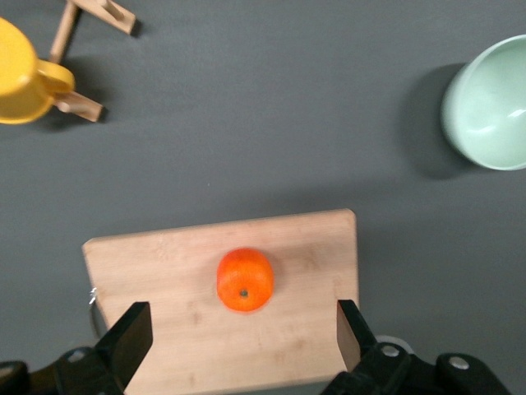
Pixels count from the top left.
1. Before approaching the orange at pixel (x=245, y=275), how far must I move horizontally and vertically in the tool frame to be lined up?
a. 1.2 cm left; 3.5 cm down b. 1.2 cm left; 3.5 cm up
a
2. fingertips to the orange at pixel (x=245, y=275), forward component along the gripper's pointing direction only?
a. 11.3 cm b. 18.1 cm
b
